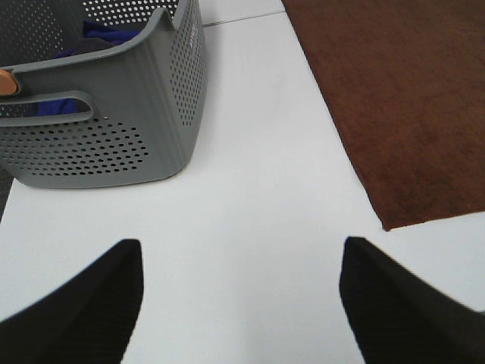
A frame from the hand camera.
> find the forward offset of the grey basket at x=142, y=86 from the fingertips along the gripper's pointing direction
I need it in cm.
Around 26.2 centimetres
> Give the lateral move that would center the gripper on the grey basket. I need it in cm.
Left by 9.1 centimetres
